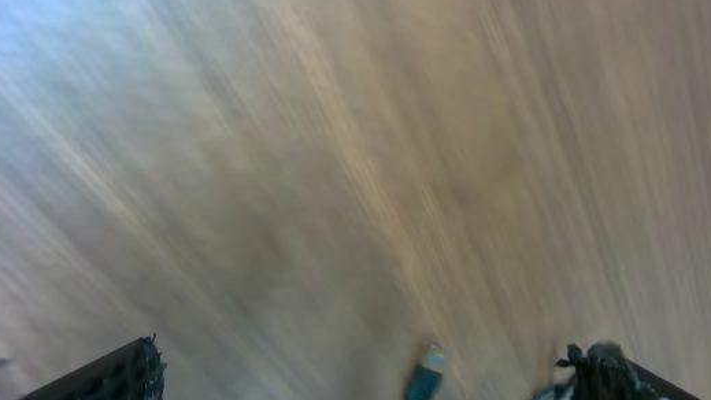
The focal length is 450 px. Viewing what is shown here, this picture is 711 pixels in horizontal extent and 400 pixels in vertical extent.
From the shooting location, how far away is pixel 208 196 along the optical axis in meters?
0.173

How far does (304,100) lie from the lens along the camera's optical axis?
186 mm

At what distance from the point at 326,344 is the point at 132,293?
0.282 feet

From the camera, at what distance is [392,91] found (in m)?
0.204

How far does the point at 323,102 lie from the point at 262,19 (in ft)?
0.128

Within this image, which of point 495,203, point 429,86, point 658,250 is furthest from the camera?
point 658,250

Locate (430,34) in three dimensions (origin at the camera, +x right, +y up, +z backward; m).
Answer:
(0.036, 0.077, -0.209)

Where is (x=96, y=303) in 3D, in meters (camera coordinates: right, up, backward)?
(-0.092, -0.037, -0.161)

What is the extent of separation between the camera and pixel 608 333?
316mm

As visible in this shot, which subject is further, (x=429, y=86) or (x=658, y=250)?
(x=658, y=250)

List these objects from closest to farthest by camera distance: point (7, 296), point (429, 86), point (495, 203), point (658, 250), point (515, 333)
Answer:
point (7, 296), point (429, 86), point (495, 203), point (515, 333), point (658, 250)

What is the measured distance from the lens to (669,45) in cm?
29.9

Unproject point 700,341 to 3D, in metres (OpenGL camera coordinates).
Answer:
(0.322, -0.132, -0.390)

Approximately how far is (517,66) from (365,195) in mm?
113

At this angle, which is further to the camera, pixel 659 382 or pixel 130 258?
pixel 130 258

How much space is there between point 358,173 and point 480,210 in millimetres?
78

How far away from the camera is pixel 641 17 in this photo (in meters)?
0.281

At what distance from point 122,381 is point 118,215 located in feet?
0.300

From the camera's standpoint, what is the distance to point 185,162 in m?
0.168

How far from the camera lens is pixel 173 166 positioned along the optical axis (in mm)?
166

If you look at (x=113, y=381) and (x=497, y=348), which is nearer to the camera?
(x=113, y=381)

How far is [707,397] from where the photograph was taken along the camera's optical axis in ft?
1.369
